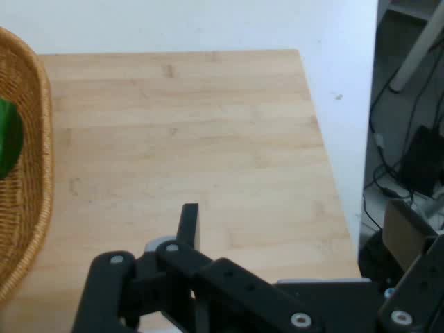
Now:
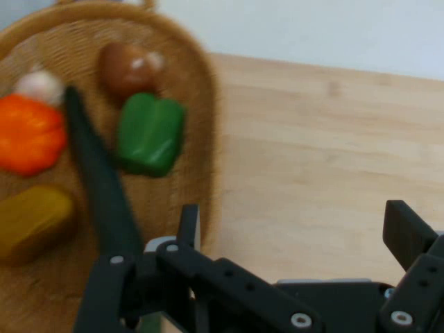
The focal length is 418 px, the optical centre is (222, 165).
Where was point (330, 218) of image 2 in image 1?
[178, 184]
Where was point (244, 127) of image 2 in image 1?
[86, 117]
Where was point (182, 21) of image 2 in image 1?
[14, 31]
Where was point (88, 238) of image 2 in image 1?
out of view
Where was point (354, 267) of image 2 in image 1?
[204, 222]
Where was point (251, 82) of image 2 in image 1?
[88, 76]
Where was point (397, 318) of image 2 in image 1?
on the gripper
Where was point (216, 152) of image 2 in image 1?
[41, 136]
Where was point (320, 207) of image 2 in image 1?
[167, 176]
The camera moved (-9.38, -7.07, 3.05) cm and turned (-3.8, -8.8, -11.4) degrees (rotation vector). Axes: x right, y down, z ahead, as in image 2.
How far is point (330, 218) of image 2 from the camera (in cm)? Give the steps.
Match in image 1: (178, 184)
Lens distortion: small
With the camera's turn undone = (178, 184) rotated by (3.8, 8.8, 11.4) degrees = (242, 154)
Parallax in x = 242 - 330 = -88 px
Pixels from centre = 242 - 222 = 20 px
Depth = (focal length · move right - pixels from centre · move ahead) / parallax = (418 · (-9.38) - 20 · 3.05) / (-88) = (-3920.84 - 61) / (-88) = -3981.84 / (-88) = 45.2 cm
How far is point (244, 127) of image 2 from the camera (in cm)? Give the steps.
Match in image 1: (86, 117)
Lens distortion: small
With the camera's turn undone = (86, 117) rotated by (3.8, 8.8, 11.4) degrees = (167, 72)
Parallax in x = 167 - 244 = -77 px
Pixels from centre = 167 - 222 = -55 px
Depth = (focal length · move right - pixels from centre · move ahead) / parallax = (418 · (-9.38) - (-55) · 3.05) / (-77) = (-3920.84 - (-167.75)) / (-77) = -3753.09 / (-77) = 48.7 cm
